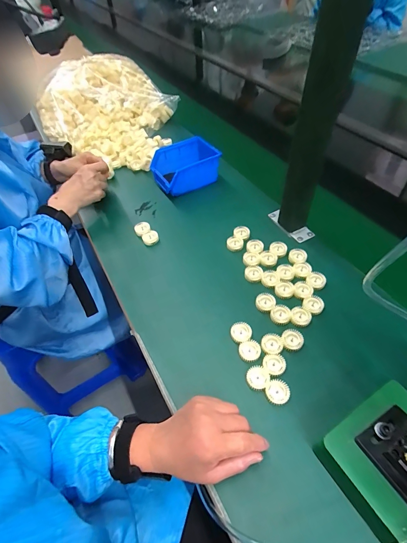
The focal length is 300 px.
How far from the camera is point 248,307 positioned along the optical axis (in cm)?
48.7

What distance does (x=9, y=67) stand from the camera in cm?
56.1

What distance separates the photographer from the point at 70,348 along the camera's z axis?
82.5 cm

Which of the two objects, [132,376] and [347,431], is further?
[132,376]

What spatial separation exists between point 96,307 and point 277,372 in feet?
1.735

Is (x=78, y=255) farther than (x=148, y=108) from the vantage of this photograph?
No

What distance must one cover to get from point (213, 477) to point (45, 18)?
2.326 ft

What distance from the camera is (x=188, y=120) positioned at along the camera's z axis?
861mm

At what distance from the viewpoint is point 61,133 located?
2.699ft

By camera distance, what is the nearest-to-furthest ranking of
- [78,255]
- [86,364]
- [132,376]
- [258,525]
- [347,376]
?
1. [258,525]
2. [347,376]
3. [78,255]
4. [132,376]
5. [86,364]

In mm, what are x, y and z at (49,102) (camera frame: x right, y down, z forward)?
(-438, -481, 843)

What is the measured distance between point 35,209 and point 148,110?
0.516 m

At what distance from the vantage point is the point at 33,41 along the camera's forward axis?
453 millimetres

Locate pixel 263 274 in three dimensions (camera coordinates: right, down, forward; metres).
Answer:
(0.106, 0.006, 0.520)

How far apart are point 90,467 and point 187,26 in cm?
272.6

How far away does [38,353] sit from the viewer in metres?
0.807

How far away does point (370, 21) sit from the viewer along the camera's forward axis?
5.244 feet

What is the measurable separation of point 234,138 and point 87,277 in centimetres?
54.0

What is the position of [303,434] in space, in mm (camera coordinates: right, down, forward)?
(126, 205, 373)

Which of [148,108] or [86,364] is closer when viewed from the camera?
[148,108]

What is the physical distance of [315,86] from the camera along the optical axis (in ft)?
1.345

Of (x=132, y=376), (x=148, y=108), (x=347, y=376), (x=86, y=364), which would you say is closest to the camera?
(x=347, y=376)

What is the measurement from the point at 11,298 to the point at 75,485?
0.318 m
